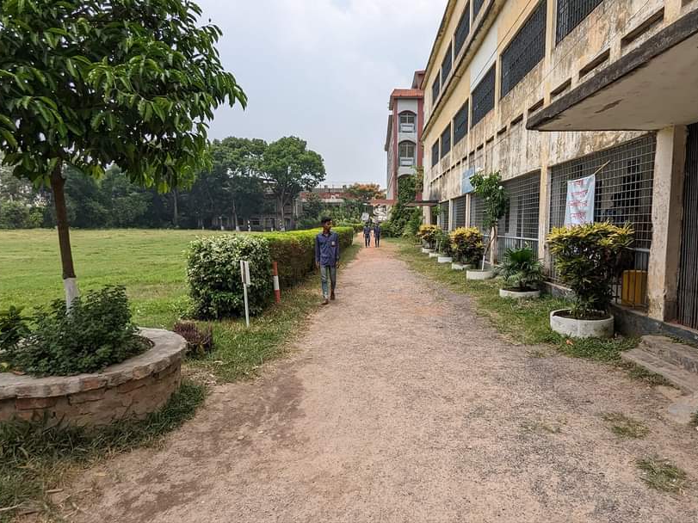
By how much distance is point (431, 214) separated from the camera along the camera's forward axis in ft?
81.8

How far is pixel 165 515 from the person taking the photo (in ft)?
8.15

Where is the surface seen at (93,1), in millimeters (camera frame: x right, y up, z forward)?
(-1810, 1861, 3172)

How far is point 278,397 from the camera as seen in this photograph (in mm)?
4123

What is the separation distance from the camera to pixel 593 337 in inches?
208

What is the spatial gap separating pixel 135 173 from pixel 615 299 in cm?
624

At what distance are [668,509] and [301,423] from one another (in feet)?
8.35

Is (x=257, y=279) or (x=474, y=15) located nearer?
(x=257, y=279)

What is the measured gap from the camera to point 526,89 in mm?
9572

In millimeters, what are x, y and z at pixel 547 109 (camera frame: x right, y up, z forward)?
(2387, 1816, 4836)

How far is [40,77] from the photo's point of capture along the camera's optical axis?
2.58m

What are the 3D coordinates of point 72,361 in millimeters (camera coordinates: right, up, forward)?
(-2027, -743, 3299)

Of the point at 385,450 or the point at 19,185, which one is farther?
the point at 19,185

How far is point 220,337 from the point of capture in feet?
19.1

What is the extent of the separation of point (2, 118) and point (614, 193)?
7.17 metres

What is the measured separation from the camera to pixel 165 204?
2389 inches

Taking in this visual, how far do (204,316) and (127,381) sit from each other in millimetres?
3425

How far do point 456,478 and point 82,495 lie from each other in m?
2.29

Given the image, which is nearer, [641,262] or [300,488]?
[300,488]

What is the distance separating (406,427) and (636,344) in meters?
3.54

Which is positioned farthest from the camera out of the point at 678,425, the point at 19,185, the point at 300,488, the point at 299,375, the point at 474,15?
the point at 19,185

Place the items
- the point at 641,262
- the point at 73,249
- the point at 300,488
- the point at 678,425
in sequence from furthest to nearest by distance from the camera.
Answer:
1. the point at 73,249
2. the point at 641,262
3. the point at 678,425
4. the point at 300,488

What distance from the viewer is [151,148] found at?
3.39 metres
